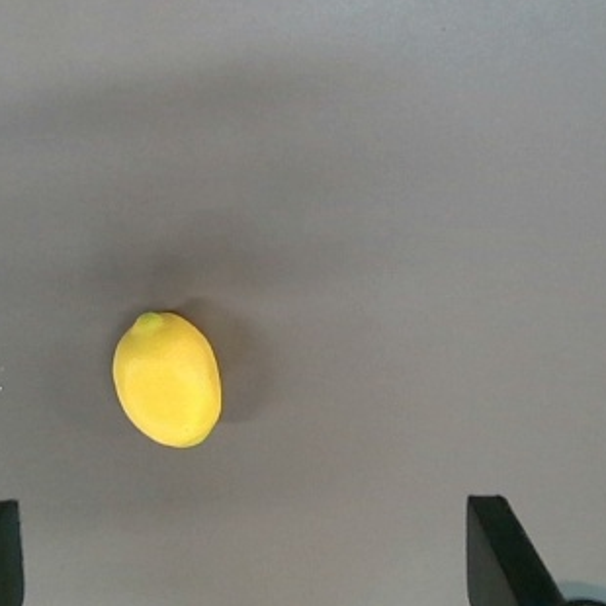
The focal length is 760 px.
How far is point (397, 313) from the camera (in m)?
0.490
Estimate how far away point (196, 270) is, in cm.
48.7
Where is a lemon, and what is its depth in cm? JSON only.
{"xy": [165, 370], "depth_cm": 45.1}
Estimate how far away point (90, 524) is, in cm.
54.4
